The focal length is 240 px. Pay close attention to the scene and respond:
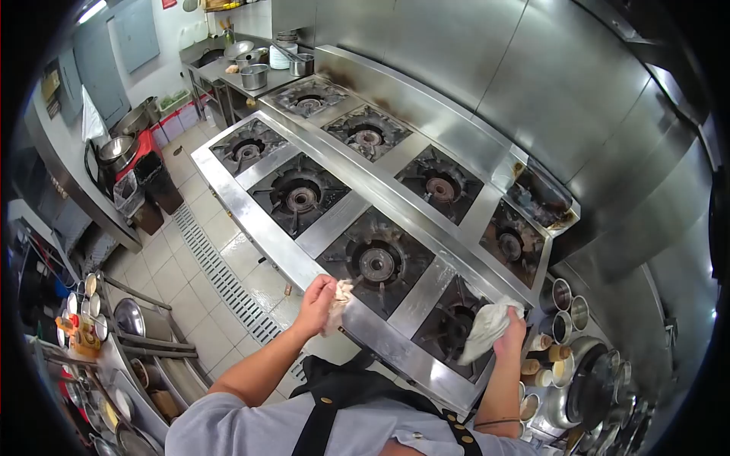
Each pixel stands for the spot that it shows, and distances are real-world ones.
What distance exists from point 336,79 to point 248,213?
2.917ft

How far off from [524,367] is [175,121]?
355.6 centimetres

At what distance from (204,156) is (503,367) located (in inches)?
55.18

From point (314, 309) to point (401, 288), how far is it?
39.6 cm

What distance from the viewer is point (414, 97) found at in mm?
1017

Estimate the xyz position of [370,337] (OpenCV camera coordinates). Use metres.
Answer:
(0.002, 0.345, 0.664)

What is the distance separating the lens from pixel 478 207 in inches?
34.58

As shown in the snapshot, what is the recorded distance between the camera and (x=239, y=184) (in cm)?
84.7

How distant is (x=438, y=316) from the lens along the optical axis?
72.1cm

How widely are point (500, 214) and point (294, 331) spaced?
2.906 feet

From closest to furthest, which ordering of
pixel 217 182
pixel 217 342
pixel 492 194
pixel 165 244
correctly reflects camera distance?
pixel 217 182
pixel 492 194
pixel 217 342
pixel 165 244

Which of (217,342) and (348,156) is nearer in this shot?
(348,156)

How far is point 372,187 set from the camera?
0.90m

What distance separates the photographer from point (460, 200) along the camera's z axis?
34.54 inches

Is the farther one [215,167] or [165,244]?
[165,244]

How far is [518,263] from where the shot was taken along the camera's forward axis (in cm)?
78.3

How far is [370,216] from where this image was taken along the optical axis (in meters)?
0.85

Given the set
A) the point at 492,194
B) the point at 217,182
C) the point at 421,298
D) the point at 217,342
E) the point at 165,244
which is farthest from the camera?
the point at 165,244

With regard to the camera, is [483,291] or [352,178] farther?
[352,178]

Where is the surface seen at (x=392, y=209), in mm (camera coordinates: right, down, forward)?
(83, -58, 878)

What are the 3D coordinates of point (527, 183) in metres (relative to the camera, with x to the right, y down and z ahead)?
(0.664, -0.177, 0.819)

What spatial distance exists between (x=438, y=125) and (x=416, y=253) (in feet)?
2.10

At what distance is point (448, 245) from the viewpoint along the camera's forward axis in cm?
85.5
